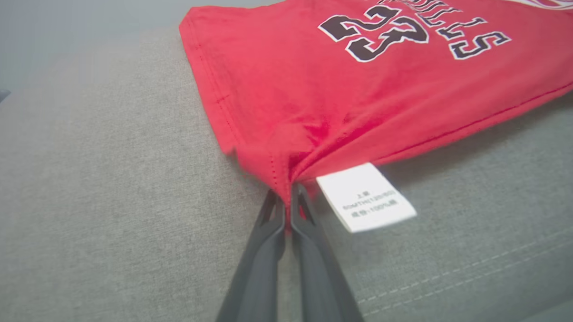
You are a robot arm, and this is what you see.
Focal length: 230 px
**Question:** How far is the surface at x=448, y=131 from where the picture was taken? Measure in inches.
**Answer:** 5.4 in

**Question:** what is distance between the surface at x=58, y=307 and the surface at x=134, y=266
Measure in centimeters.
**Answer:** 4.5 cm

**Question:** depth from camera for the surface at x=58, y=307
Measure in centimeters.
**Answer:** 12.2 cm

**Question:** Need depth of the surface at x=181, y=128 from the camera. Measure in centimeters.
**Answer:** 18.0 cm

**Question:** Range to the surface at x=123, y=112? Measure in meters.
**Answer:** 0.203 m

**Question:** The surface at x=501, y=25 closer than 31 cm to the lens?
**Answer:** yes

